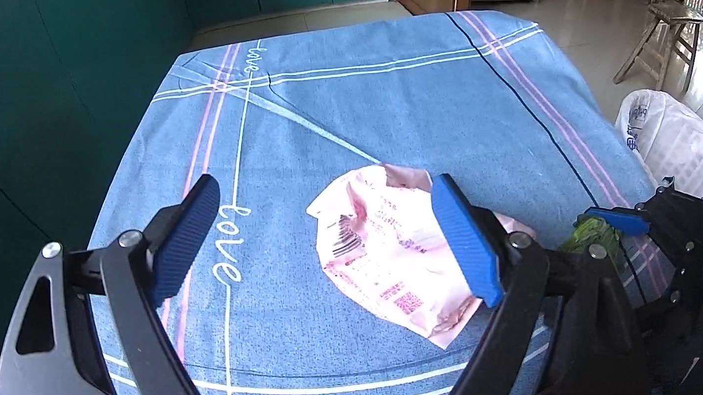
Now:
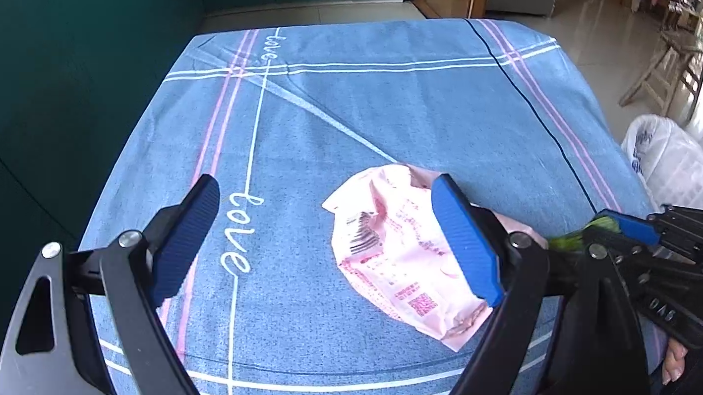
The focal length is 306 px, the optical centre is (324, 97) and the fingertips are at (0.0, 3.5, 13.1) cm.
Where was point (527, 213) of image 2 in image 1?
[517, 203]
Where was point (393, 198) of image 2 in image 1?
[371, 199]
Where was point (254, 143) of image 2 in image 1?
[239, 156]
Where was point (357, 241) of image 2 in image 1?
[339, 243]
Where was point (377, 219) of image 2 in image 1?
[358, 221]
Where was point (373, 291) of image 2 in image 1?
[358, 292]
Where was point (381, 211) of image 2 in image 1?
[361, 213]
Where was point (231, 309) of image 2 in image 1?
[225, 317]
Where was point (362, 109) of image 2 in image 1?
[343, 113]
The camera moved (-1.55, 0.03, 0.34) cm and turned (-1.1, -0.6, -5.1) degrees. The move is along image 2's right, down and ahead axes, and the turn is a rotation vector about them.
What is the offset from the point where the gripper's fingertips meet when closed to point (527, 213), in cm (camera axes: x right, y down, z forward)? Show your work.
Match in image 1: (517, 203)
Lens distortion: too large to triangulate
Depth ≈ 18.2 cm
Right of the camera ≈ 15.5 cm
Down from the camera ≈ 8.9 cm
Offset = (right, down, depth) - fingertips = (15.5, 8.9, 18.2) - (0.0, 3.5, 13.1) = (15.5, 5.4, 5.1) cm
Is that point where the fingertips would close? no
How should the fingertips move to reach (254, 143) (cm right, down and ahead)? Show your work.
Match in image 1: (239, 156)
Lens distortion: too large to triangulate
Depth ≈ 25.9 cm
Right of the camera = (x - centre x) × depth / focal length = (254 - 324) × 25.9 / 306 = -5.9 cm
Down from the camera = (y - centre y) × depth / focal length = (143 - 97) × 25.9 / 306 = 3.9 cm
Offset = (right, down, depth) - fingertips = (-5.9, 3.9, 25.9) - (0.0, 3.5, 13.1) = (-5.9, 0.4, 12.8) cm
Is that point where the fingertips would close? no
